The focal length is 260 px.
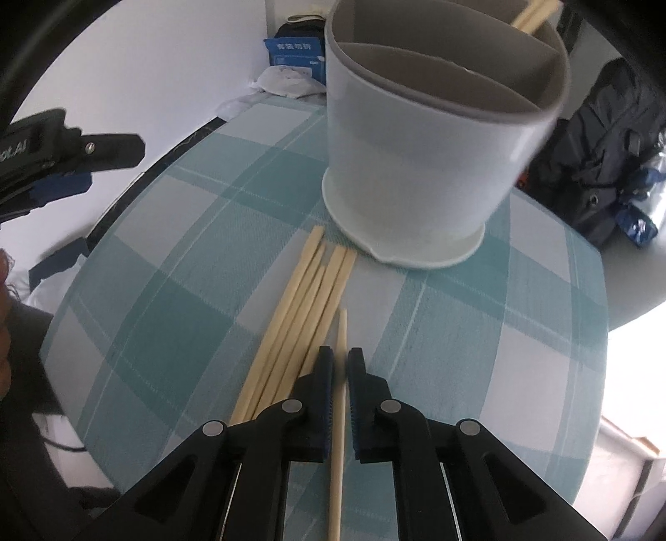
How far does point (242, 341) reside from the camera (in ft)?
0.417

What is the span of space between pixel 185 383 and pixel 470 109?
17.4 centimetres

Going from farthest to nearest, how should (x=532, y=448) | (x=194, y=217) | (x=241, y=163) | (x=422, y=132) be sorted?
1. (x=241, y=163)
2. (x=194, y=217)
3. (x=532, y=448)
4. (x=422, y=132)

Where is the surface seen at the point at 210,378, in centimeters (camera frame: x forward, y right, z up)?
(11.7, -6.8, -4.7)

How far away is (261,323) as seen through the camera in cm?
13.2

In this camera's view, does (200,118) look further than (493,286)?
Yes

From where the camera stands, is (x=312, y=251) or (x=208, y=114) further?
(x=208, y=114)

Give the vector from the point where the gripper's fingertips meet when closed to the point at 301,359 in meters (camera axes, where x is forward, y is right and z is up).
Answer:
(-0.005, -0.021, 0.001)

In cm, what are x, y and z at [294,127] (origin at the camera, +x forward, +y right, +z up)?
(21.3, -4.5, 15.8)

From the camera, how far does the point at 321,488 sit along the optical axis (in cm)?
9.7

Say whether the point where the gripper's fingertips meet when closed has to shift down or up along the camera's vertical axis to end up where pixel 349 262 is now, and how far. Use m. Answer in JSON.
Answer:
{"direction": "up", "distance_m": 0.052}

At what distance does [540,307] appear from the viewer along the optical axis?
0.486ft

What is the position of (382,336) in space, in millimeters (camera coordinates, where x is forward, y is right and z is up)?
(134, 22, -25)

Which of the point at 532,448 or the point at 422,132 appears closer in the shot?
the point at 422,132

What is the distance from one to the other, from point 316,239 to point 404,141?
0.290 ft

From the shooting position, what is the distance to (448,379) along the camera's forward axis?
0.411ft

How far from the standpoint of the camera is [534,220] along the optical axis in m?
0.187

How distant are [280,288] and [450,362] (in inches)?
4.09

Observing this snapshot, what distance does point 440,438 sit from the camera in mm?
64

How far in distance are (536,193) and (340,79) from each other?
1.458ft

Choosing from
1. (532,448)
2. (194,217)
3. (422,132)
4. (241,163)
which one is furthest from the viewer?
(241,163)

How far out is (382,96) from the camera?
0.068m

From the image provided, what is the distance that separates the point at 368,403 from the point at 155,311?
13.4cm

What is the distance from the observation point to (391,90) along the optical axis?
0.212 feet

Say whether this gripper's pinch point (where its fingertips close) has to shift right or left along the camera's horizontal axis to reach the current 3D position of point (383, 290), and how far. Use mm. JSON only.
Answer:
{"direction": "right", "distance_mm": 24}

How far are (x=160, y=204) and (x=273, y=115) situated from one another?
0.490 ft

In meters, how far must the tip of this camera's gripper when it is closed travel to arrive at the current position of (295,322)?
0.031
